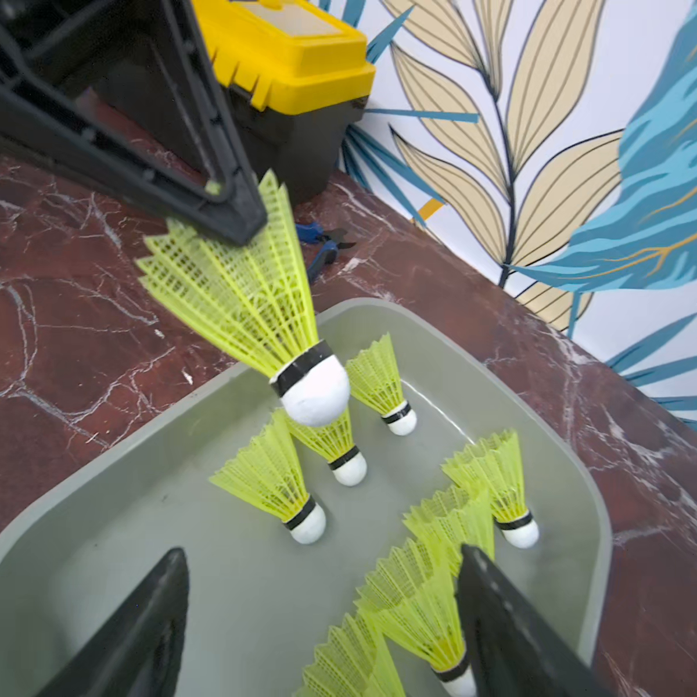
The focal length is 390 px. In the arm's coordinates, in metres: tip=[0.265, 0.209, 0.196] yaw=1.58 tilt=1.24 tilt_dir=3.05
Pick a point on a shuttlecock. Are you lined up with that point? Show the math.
Shuttlecock: pixel (419, 609)
Spot straight below the gripper: (231, 664)
Gap right in the picture ≈ 0.096 m
Gap up in the picture ≈ 0.022 m
Picture right, in the arm's axes = (cos(yaw), sin(yaw)) = (cos(1.58), sin(1.58)) = (-0.009, 1.000)
Picture up, in the arm's axes = (-sin(yaw), cos(yaw)) = (-1.000, -0.009)
Move = gap right × picture right + gap up × picture up = 0.096 × (-0.009, 1.000) + 0.022 × (-1.000, -0.009) = (-0.023, 0.096) m
Goal = tip + move = (0.265, 0.209) + (-0.023, 0.096) = (0.242, 0.305) m
Distance to move = √((-0.023)² + 0.096²) = 0.099 m
Lined up (within 0.02 m)? 0.099 ≥ 0.02, so no
